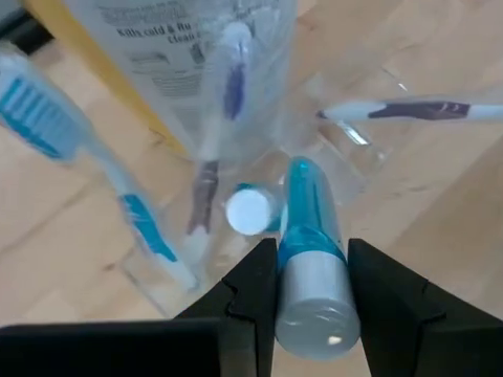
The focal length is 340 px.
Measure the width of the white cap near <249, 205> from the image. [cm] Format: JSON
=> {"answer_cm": 2.3}
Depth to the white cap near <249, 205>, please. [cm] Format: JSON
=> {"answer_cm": 16.2}
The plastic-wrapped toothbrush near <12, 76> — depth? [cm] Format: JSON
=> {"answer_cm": 7.2}
